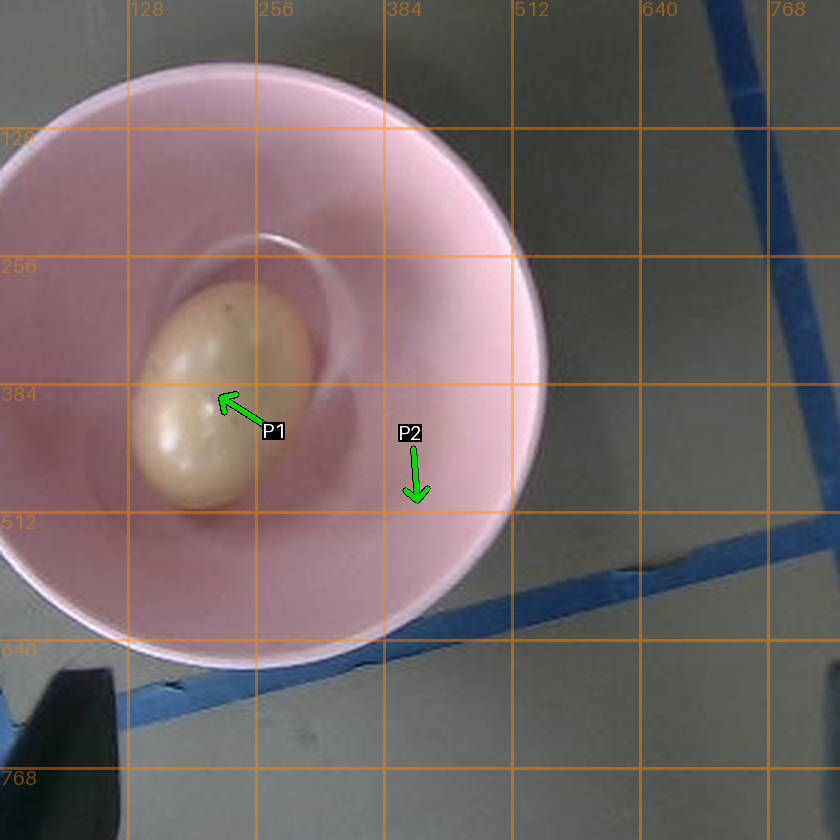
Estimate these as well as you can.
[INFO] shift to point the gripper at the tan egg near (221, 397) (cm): 5 left; 2 up
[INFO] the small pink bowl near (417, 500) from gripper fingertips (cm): 12
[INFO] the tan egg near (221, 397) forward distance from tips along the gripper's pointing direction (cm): 12
